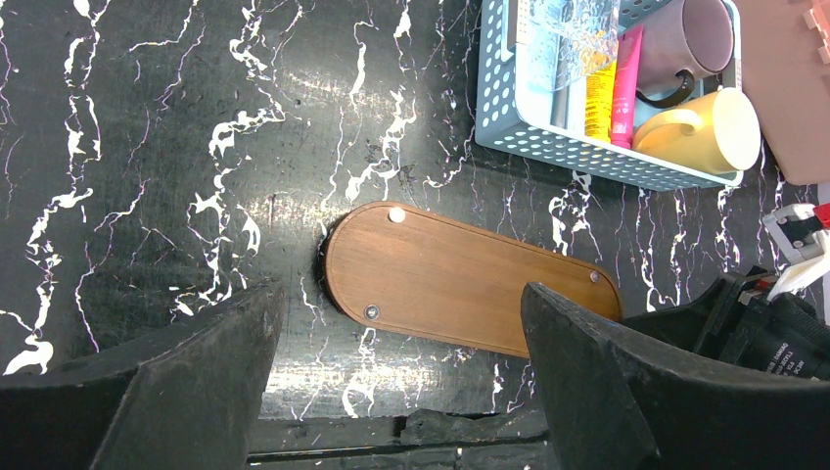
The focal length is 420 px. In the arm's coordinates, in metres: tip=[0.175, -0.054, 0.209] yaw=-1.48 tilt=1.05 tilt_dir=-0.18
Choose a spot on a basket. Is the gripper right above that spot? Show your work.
Basket: at (514, 131)
Spot straight below the gripper: (299, 288)
Offset right in the image ≈ 0.163 m
Offset up in the image ≈ 0.130 m
Image right, in the arm's axes = (cos(yaw), sin(yaw)) = (cos(-1.48), sin(-1.48)) = (0.091, -0.996)
Image up, in the arm's axes = (-sin(yaw), cos(yaw)) = (0.996, 0.091)
Move = offset right * image right + offset up * image up = 0.163 * (0.091, -0.996) + 0.130 * (0.996, 0.091) = (0.144, -0.151) m
Target = tip + move = (0.175, -0.054) + (0.144, -0.151) = (0.319, -0.205) m
Distance to move = sqrt(0.144^2 + (-0.151)^2) = 0.209 m
Lined up (within 0.02 m)? 0.209 >= 0.02, so no
